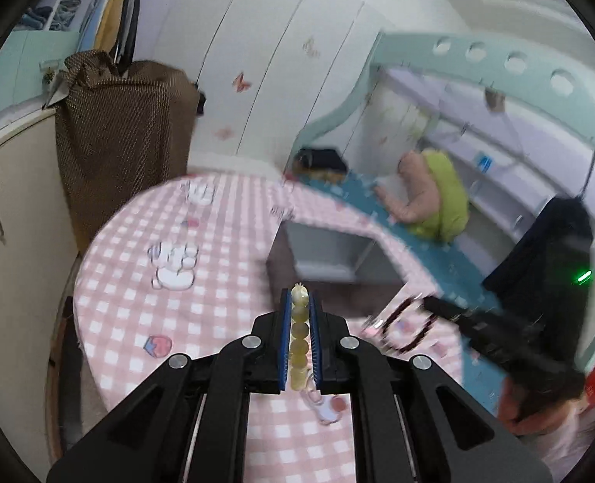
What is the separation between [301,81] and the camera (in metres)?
1.286

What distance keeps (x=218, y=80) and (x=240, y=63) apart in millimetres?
168

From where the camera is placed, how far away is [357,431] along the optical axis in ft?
0.154

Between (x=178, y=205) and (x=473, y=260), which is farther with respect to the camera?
(x=473, y=260)

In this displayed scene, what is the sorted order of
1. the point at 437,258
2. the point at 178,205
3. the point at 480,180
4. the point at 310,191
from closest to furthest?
the point at 178,205 < the point at 310,191 < the point at 437,258 < the point at 480,180

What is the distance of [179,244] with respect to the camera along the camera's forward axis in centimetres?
27.2

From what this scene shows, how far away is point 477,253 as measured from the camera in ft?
4.669

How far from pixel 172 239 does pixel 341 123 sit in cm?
159.6

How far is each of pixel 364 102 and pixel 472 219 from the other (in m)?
1.221

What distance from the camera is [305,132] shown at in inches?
59.96

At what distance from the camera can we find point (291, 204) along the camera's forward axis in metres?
0.467

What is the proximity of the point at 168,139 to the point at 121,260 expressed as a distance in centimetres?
58.6

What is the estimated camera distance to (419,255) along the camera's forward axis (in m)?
1.188

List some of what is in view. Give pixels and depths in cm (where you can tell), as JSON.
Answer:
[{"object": "pale yellow bead bracelet", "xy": [299, 336]}, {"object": "box", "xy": [334, 255], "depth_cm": 33.0}, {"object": "red bracelet", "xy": [407, 328]}]

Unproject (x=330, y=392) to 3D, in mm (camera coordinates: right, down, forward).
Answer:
(11, 51, 68)

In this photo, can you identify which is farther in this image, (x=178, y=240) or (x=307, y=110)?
(x=307, y=110)

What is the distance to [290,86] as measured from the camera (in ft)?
4.245

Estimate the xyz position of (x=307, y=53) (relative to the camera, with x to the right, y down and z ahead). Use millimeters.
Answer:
(64, -1196, 1159)
